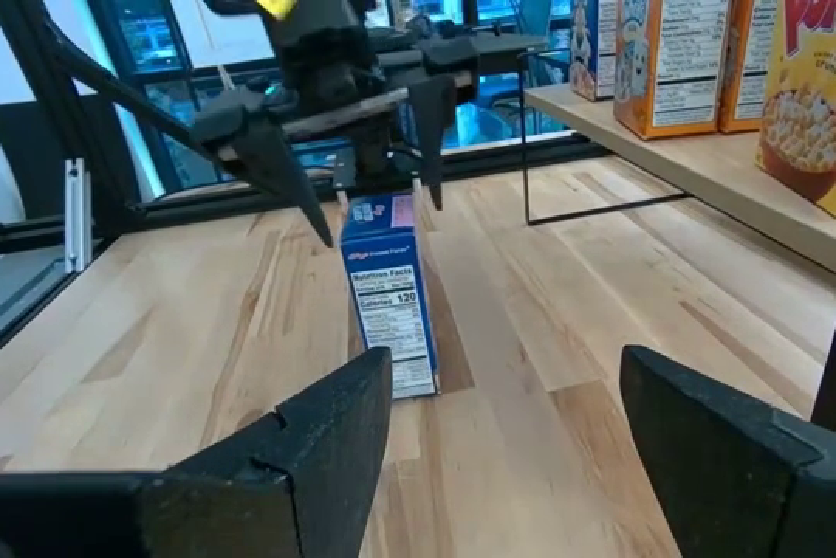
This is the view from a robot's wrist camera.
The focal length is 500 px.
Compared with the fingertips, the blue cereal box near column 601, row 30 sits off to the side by 3.7 in right.
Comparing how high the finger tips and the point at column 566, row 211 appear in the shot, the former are lower.
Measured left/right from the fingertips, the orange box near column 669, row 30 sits 3.8 in right.
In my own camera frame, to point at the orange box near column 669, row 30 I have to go up.
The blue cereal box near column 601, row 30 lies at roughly 15.2 in from the camera.
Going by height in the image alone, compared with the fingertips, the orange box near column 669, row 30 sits higher.
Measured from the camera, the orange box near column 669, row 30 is 10.4 in away.
